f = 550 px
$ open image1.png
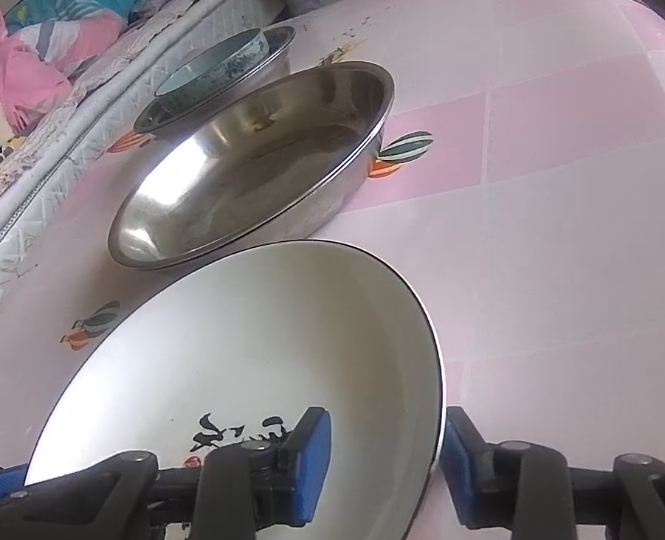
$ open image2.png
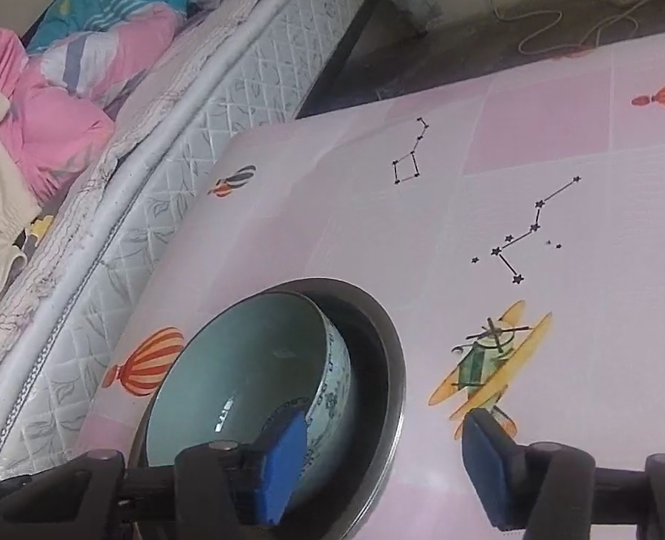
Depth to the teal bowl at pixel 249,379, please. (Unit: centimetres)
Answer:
Somewhere near 28.6 centimetres.
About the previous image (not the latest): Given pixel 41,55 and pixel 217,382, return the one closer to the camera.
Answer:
Pixel 217,382 is the nearer one.
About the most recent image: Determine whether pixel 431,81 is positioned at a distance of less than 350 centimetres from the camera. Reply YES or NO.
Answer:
YES
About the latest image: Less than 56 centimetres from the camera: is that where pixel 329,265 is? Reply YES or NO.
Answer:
YES
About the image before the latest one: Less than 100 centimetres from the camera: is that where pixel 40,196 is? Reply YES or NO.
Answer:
YES
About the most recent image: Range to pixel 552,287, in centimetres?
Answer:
About 25.5 centimetres.
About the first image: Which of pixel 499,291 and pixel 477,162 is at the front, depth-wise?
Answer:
It's pixel 499,291.
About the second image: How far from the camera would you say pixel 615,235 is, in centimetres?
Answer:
Pixel 615,235 sits about 25.1 centimetres away.
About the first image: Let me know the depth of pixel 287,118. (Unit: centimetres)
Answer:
Roughly 37.2 centimetres from the viewpoint.
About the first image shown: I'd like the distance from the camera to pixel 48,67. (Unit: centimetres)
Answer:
The depth is 115.7 centimetres.
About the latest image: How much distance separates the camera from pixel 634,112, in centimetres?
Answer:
Approximately 29.5 centimetres.
